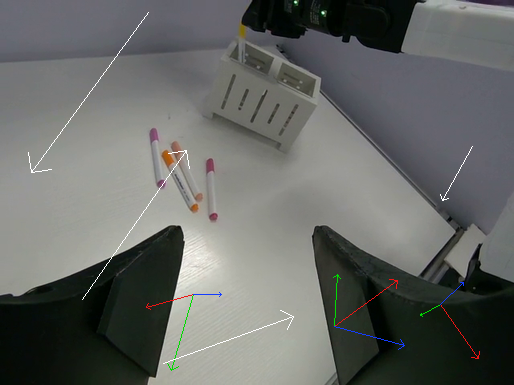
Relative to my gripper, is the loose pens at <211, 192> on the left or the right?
left
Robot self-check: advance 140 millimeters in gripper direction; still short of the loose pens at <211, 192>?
Yep.
